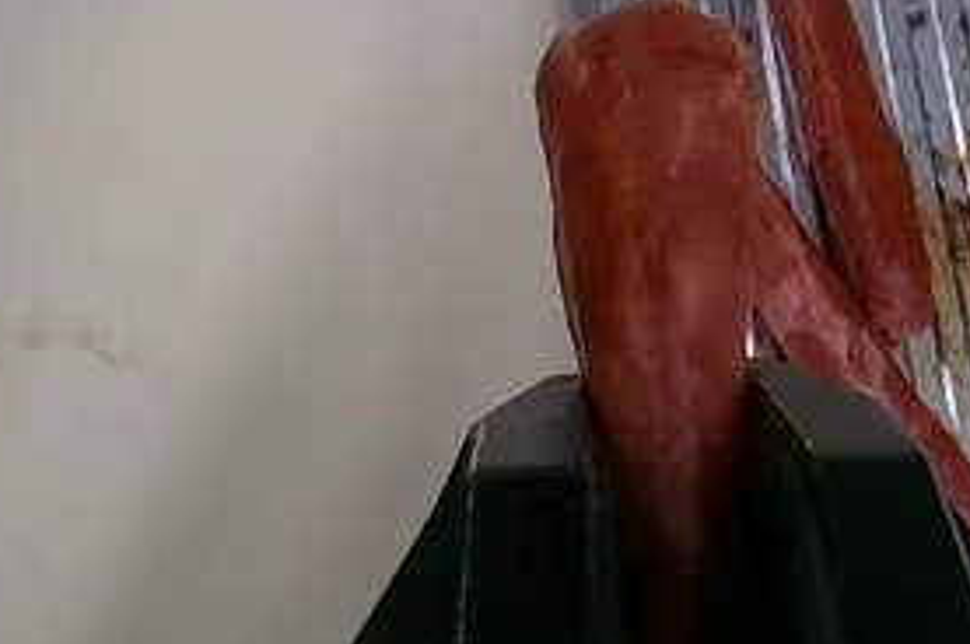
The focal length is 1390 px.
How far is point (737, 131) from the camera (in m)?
0.096
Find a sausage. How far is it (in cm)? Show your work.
Pixel: (856, 162)
Edges: (806, 148), (891, 125)
Apparent span = sqrt((891 - 806)^2 + (148 - 125)^2) = 88 px
Real span ≈ 1.7 cm
Distance = focal length * real span / apparent span = 1390 * 1.7 / 88 = 26.9 cm
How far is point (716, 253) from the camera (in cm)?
9.1
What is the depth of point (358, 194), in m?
0.298
